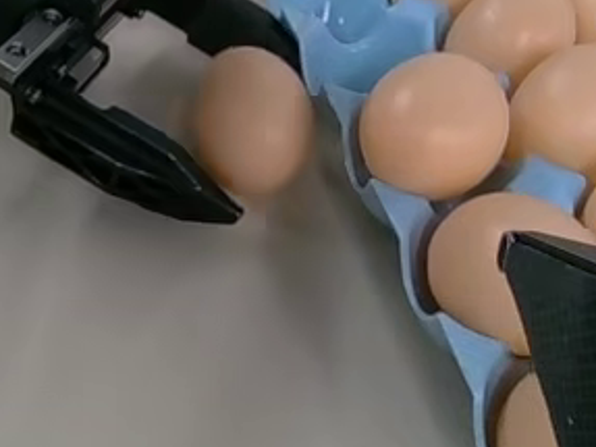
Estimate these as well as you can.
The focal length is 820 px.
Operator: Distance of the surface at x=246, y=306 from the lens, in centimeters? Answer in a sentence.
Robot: From the lens, the surface at x=246, y=306 is about 24.2 cm away.
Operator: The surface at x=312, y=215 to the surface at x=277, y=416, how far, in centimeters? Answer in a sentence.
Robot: Measured point to point, the surface at x=312, y=215 and the surface at x=277, y=416 are 7.5 cm apart.
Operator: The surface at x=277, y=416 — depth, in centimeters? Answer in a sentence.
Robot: The camera is separated from the surface at x=277, y=416 by 21.9 cm.
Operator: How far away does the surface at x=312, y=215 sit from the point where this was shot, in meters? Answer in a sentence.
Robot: Relative to the camera, the surface at x=312, y=215 sits at a depth of 0.270 m.
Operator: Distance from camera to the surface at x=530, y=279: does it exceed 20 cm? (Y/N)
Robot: N.
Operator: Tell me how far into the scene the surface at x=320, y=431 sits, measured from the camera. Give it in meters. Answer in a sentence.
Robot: Relative to the camera, the surface at x=320, y=431 sits at a depth of 0.219 m.
